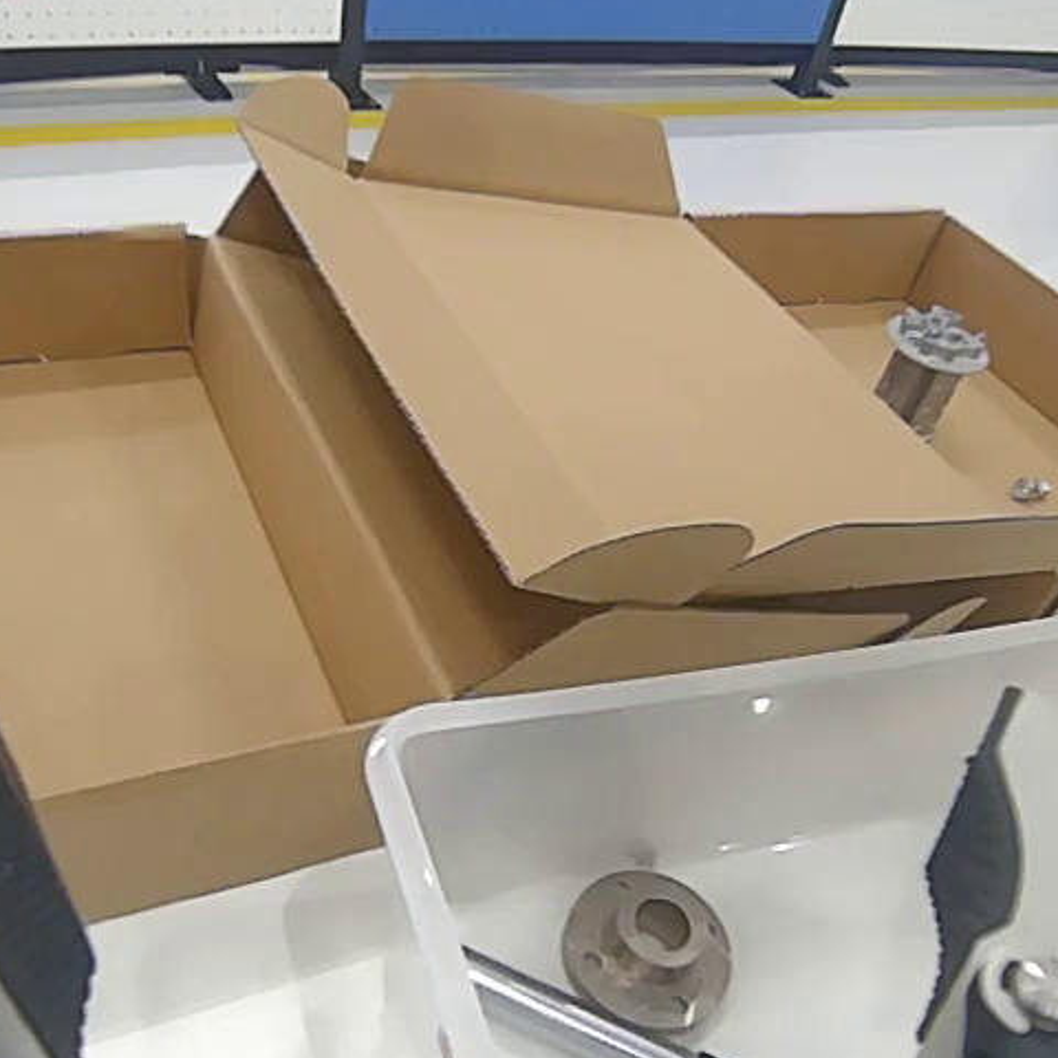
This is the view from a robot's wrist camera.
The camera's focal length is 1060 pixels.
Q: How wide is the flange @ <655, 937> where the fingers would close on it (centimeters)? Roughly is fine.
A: 6 cm
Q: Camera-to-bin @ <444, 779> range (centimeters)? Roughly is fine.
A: 30 cm
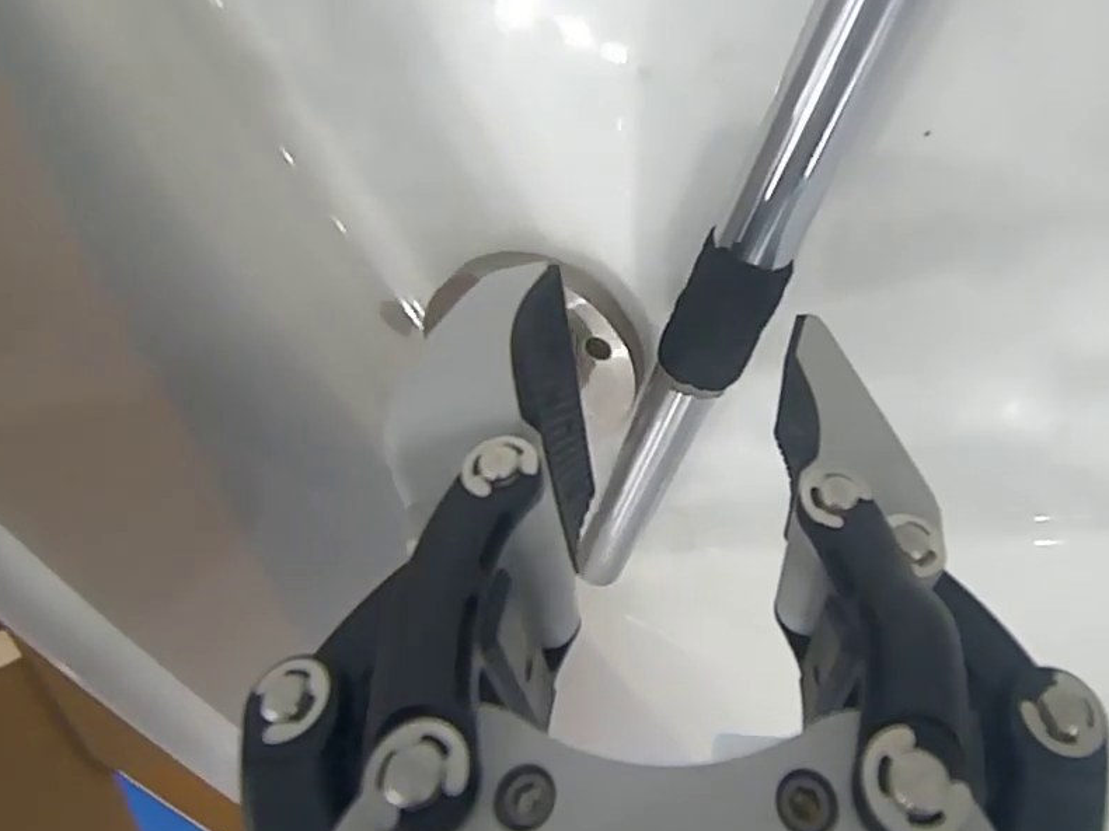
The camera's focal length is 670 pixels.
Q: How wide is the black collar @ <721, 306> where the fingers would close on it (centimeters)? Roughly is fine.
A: 2 cm
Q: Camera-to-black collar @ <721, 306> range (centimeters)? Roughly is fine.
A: 13 cm
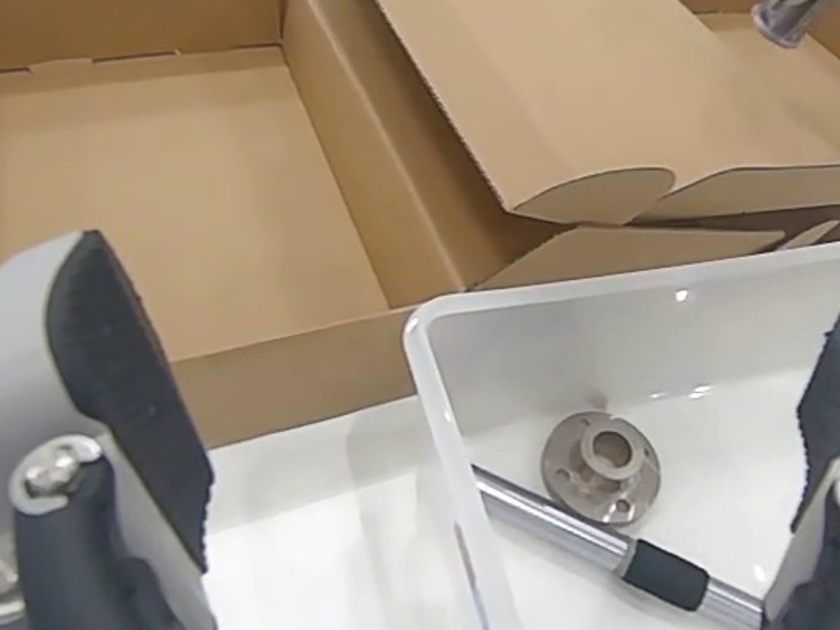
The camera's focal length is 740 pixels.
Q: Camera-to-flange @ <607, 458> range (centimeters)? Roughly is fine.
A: 35 cm
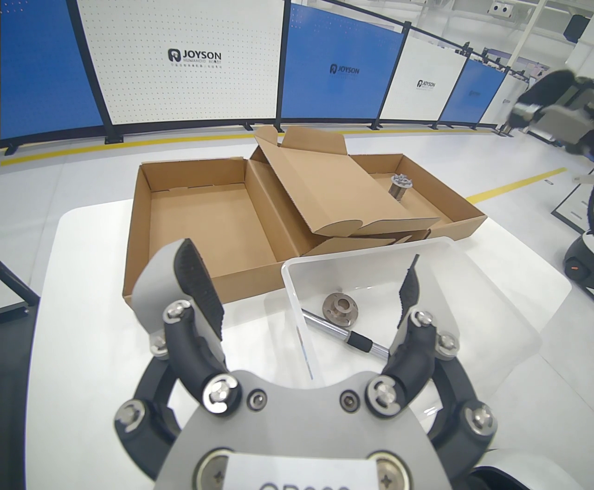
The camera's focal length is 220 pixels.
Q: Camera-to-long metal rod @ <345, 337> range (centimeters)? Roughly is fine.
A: 32 cm
